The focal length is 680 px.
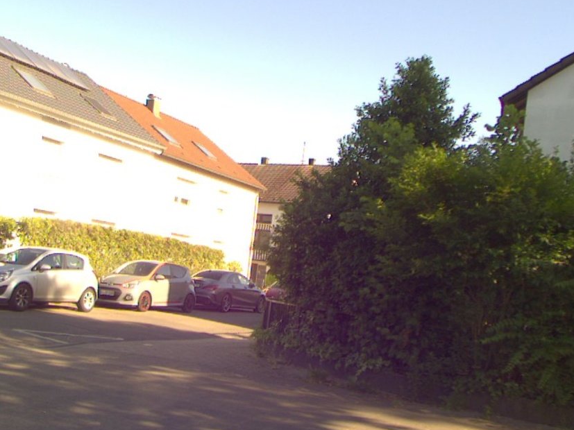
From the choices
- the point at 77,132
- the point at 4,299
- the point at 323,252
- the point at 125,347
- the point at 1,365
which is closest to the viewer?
the point at 1,365

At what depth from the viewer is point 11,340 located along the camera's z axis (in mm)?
10553

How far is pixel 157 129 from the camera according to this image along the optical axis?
118 ft

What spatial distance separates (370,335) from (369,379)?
0.55 meters

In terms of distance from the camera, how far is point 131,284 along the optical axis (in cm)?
1872

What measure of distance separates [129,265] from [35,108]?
8.45m

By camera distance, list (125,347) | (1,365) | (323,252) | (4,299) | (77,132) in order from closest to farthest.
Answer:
(1,365)
(323,252)
(125,347)
(4,299)
(77,132)

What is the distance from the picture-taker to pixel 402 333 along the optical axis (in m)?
9.07

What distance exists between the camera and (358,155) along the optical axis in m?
10.7

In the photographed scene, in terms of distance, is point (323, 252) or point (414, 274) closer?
point (414, 274)

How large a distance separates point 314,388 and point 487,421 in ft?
7.08

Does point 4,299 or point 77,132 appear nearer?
point 4,299

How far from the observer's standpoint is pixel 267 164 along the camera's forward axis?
5723 centimetres

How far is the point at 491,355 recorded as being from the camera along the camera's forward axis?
837 centimetres

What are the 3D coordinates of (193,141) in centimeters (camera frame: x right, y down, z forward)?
(-554, -413, 4060)

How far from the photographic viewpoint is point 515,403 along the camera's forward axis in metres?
8.10

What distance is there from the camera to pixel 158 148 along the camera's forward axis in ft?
104

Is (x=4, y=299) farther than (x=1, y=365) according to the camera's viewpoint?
Yes

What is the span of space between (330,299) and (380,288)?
4.17 ft

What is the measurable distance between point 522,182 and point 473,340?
6.25ft

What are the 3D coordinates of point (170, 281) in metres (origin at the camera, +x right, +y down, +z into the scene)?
(-3.49, 1.91, 20.12)

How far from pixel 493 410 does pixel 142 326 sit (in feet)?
31.2

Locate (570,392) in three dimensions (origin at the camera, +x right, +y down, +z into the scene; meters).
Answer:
(3.12, 1.92, 7.90)
